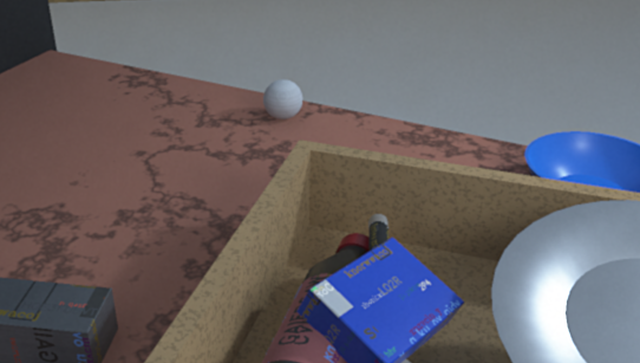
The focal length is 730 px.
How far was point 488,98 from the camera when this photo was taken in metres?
2.373

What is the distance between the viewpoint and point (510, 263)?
0.458 meters

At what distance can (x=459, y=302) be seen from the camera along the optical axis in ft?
1.510

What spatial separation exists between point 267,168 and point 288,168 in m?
0.152

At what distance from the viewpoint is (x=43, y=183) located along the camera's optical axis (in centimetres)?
66.8

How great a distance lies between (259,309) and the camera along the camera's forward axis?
20.21 inches

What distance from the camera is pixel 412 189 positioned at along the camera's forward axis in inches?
22.46

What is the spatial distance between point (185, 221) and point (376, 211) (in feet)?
0.538

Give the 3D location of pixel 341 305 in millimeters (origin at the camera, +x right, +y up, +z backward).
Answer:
(13, -72, -419)

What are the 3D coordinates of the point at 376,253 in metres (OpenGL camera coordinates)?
(0.036, -0.046, -0.464)

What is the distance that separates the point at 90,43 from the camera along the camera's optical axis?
108.22 inches

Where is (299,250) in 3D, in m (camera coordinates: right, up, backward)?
(-0.017, -0.055, -0.585)

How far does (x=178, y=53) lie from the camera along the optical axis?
2.668 metres

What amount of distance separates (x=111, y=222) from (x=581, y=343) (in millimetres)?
385

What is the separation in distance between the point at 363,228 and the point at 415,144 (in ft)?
0.588

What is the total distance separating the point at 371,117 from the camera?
0.804 meters
